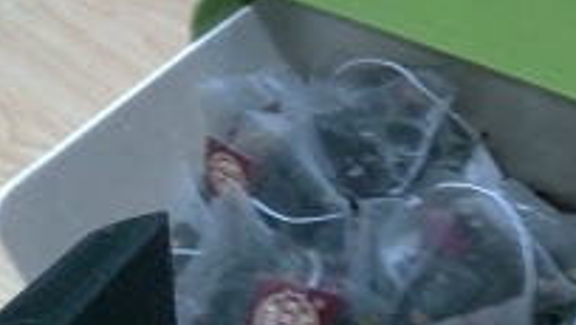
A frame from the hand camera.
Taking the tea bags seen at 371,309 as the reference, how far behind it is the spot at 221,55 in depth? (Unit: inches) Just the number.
2.0
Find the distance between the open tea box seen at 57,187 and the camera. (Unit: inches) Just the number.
6.7
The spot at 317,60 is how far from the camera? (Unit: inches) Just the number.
8.9
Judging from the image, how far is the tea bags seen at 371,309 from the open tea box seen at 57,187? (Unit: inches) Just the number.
3.5
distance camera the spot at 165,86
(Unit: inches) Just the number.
7.5
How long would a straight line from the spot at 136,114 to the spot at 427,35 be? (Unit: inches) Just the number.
3.4
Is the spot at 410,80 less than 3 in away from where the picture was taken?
No
